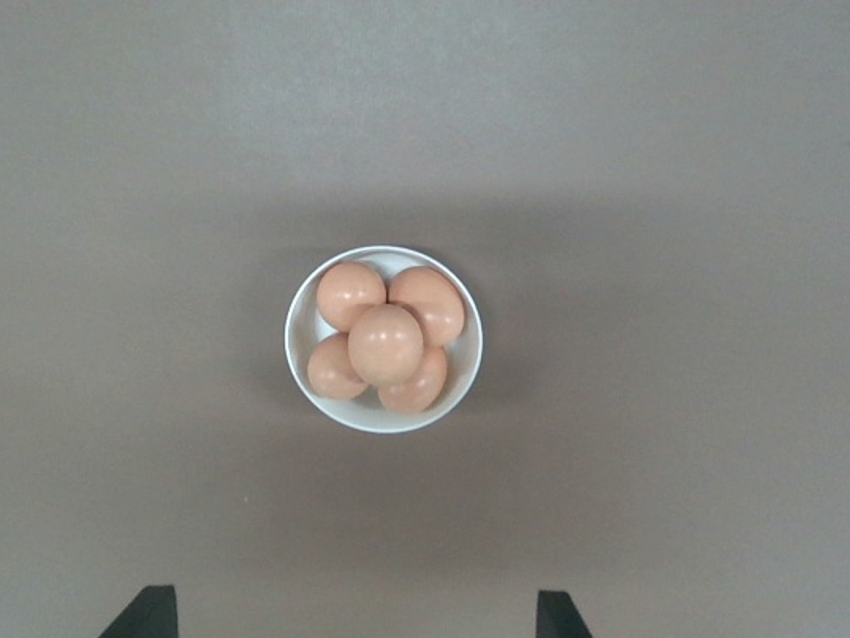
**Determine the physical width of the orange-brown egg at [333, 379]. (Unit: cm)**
Approx. 2.8 cm.

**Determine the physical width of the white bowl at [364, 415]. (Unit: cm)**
Approx. 12.2 cm.

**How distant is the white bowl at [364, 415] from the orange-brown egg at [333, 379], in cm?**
Approx. 4.4 cm.

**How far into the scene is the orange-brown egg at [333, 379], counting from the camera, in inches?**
Approx. 14.7 in.

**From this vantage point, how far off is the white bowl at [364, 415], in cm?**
Approx. 40.6 cm.

